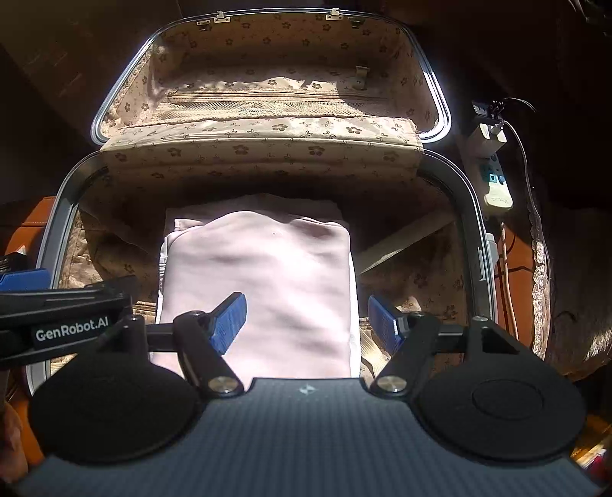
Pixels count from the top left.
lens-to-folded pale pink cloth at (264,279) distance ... 27.1 cm
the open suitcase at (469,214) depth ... 26.5 cm
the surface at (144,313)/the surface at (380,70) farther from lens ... The surface at (380,70)
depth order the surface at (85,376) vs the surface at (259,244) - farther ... The surface at (259,244)
